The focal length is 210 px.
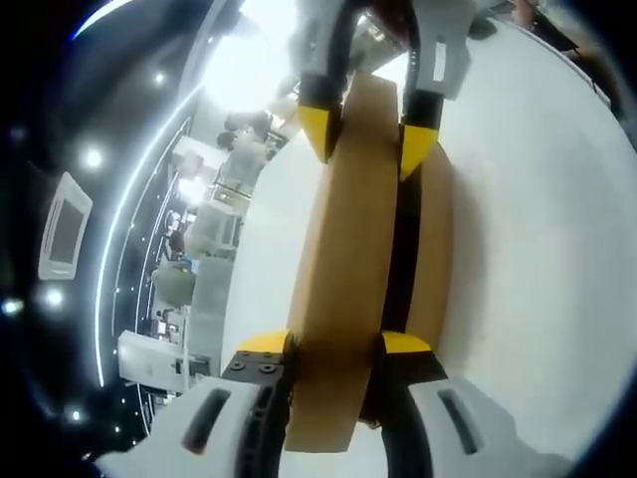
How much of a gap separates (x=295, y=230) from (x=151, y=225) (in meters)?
5.165

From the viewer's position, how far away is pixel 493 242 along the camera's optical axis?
0.166 m

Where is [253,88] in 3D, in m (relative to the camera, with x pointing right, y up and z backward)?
(-1.673, 3.381, -3.491)

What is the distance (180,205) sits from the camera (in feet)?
9.611

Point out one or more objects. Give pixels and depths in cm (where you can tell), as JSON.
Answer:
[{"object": "white table", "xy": [537, 249]}, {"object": "shoe box lid", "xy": [346, 249], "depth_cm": 11.3}]

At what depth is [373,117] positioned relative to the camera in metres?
0.138

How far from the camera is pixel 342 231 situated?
0.377 ft

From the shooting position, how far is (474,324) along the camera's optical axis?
15.8cm

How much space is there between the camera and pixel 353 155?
0.128 metres

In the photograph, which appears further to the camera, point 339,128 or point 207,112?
point 207,112

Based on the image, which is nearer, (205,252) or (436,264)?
(436,264)

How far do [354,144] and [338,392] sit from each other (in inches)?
6.13

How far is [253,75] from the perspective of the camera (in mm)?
3223

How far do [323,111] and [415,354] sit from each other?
0.443 ft

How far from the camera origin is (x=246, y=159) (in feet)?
8.806

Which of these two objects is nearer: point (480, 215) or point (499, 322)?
point (499, 322)

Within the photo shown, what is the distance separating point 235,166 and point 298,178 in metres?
2.633

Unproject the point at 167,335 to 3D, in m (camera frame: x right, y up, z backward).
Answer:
(-3.665, -2.106, -3.367)
